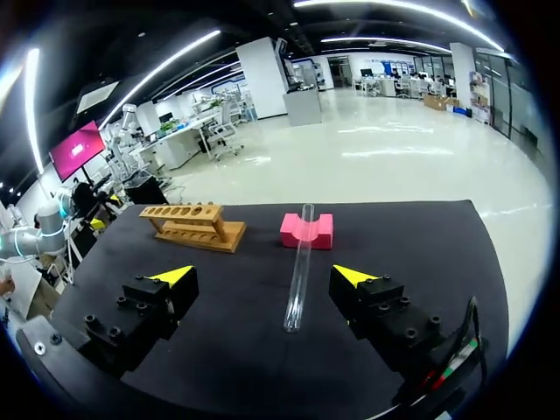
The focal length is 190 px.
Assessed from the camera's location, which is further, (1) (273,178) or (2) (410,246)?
(1) (273,178)

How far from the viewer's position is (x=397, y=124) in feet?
8.686

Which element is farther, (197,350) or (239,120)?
(239,120)

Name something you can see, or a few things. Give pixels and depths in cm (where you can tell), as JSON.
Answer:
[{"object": "rack", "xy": [192, 224]}, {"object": "pink block", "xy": [321, 233], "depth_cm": 25.7}, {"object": "test tube", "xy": [300, 262], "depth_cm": 25.9}]

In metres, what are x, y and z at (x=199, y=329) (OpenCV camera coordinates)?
(-0.099, 0.181, 0.207)

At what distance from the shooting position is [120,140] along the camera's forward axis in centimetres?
203.1

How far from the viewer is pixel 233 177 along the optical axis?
8.197 feet

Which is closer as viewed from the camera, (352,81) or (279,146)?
(279,146)

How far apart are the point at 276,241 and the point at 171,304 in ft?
0.831

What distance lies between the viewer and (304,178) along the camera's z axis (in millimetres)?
2022

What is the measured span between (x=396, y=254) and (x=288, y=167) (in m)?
2.160

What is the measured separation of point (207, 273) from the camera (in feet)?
0.952

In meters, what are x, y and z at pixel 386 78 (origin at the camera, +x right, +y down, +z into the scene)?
(3.696, -3.933, 3.900)

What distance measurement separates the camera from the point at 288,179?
2085 millimetres

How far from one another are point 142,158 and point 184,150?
0.975m

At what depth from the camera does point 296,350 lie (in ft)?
0.537

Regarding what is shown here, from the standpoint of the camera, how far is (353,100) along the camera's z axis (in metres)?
4.336

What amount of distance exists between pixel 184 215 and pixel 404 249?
371 mm
